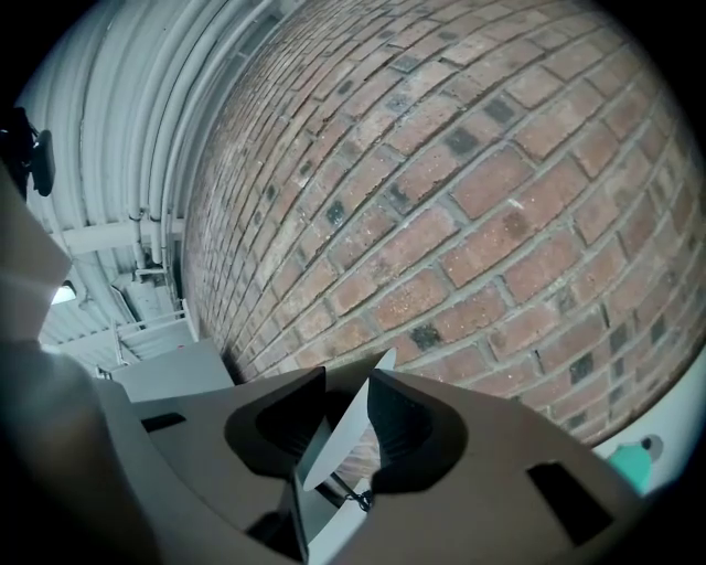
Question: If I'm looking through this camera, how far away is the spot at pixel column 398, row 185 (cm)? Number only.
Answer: 20.2

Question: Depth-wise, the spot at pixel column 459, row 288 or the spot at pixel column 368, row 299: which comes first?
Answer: spot at pixel column 459, row 288

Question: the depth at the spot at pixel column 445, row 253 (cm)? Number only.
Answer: 19.1

